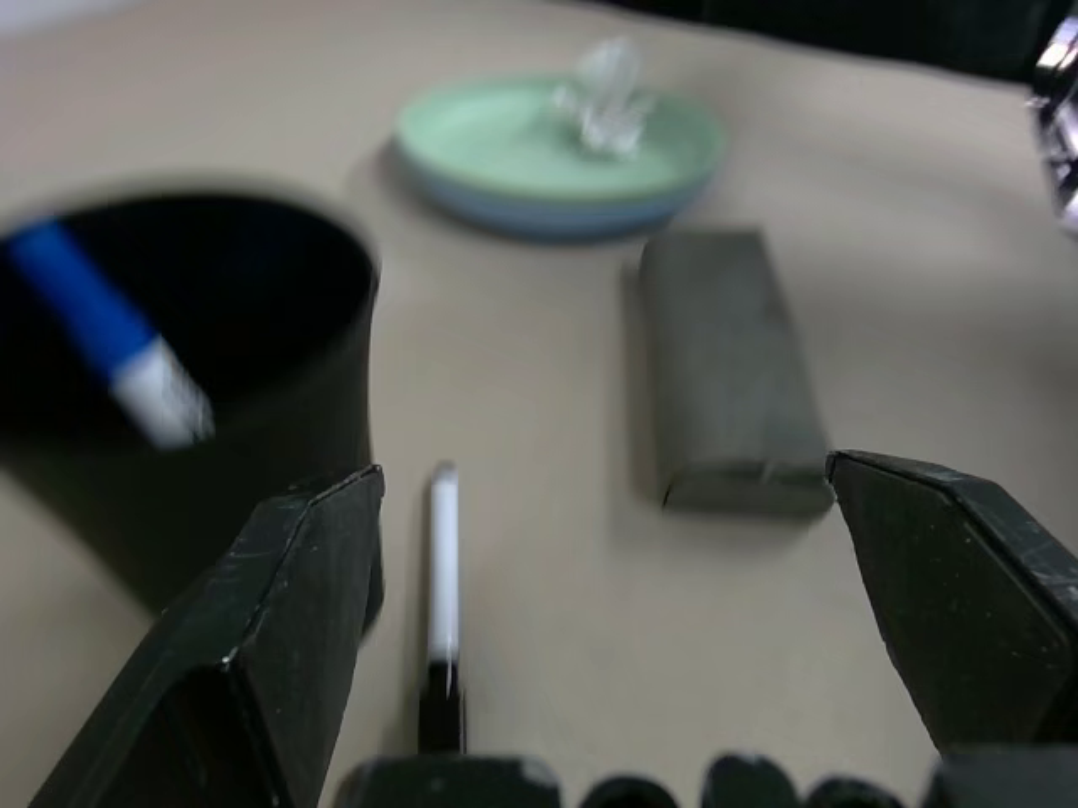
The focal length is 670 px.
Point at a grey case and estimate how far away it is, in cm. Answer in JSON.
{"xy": [738, 430], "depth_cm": 23.5}
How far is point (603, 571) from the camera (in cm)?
21.5
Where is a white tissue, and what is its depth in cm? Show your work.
Pixel: (603, 105)
Endpoints: (578, 65), (642, 129)
Size in pixels = √((642 − 578)² + (129 − 65)²) = 91 px
Physical size ≈ 5.7 cm
Distance from the camera = focal length × physical size ÷ size in pixels = 670 × 5.7 ÷ 91 = 42.0 cm
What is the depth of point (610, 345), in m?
0.289
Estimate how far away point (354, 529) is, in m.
0.091
